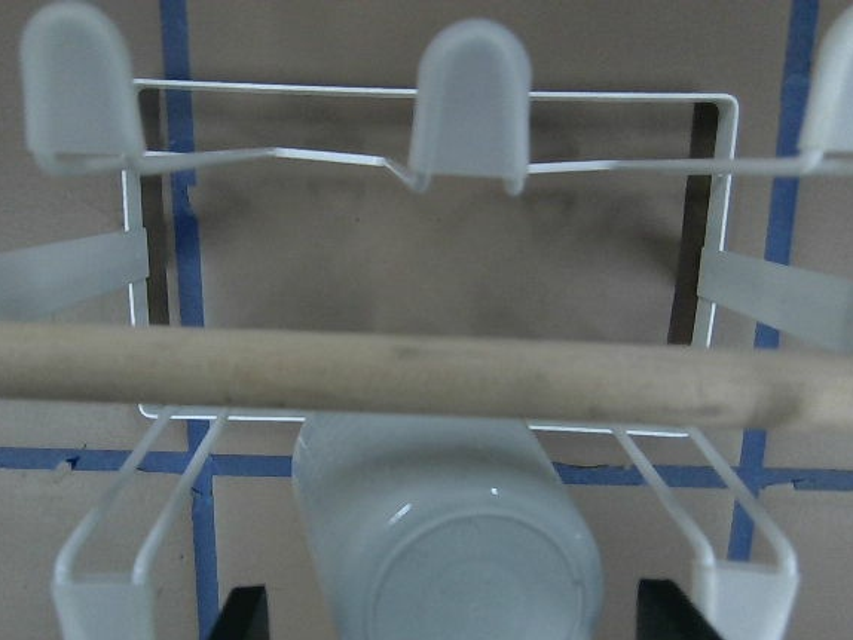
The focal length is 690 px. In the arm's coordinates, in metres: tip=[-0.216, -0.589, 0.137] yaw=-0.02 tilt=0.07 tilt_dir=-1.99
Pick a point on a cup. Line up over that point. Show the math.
Cup: pixel (446, 587)
Going straight down, the gripper lands at: (449, 605)
Offset right in the image ≈ -0.001 m
Offset up in the image ≈ 0.015 m
Image right, in the arm's axes = (cos(yaw), sin(yaw)) = (cos(-0.02), sin(-0.02)) = (1.000, -0.020)
Image up, in the arm's axes = (-sin(yaw), cos(yaw)) = (0.020, 1.000)
Move = offset right · image right + offset up · image up = -0.001 · (1.000, -0.020) + 0.015 · (0.020, 1.000) = (-0.001, 0.015) m
Target = tip + move = (-0.216, -0.589) + (-0.001, 0.015) = (-0.217, -0.574) m
Distance to move = √((-0.001)² + 0.015²) = 0.015 m
Already lined up (within 0.02 m)? 0.015 < 0.02, so yes
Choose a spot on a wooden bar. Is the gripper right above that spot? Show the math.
Wooden bar: pixel (364, 371)
Going straight down, the gripper lands at: (449, 605)
Offset right in the image ≈ -0.015 m
Offset up in the image ≈ 0.063 m
Image right, in the arm's axes = (cos(yaw), sin(yaw)) = (cos(-0.02), sin(-0.02)) = (1.000, -0.020)
Image up, in the arm's axes = (-sin(yaw), cos(yaw)) = (0.020, 1.000)
Move = offset right · image right + offset up · image up = -0.015 · (1.000, -0.020) + 0.063 · (0.020, 1.000) = (-0.014, 0.063) m
Target = tip + move = (-0.216, -0.589) + (-0.014, 0.063) = (-0.230, -0.526) m
Distance to move = √((-0.014)² + 0.063²) = 0.065 m
Lined up (within 0.02 m)? 0.065 ≥ 0.02, so no
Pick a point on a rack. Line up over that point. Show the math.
Rack: pixel (471, 89)
Going straight down, the gripper lands at: (449, 605)
Offset right in the image ≈ 0.004 m
Offset up in the image ≈ 0.108 m
Image right, in the arm's axes = (cos(yaw), sin(yaw)) = (cos(-0.02), sin(-0.02)) = (1.000, -0.020)
Image up, in the arm's axes = (-sin(yaw), cos(yaw)) = (0.020, 1.000)
Move = offset right · image right + offset up · image up = 0.004 · (1.000, -0.020) + 0.108 · (0.020, 1.000) = (0.006, 0.108) m
Target = tip + move = (-0.216, -0.589) + (0.006, 0.108) = (-0.210, -0.481) m
Distance to move = √(0.006² + 0.108²) = 0.108 m
Already lined up (within 0.02 m)? 0.108 ≥ 0.02, so no
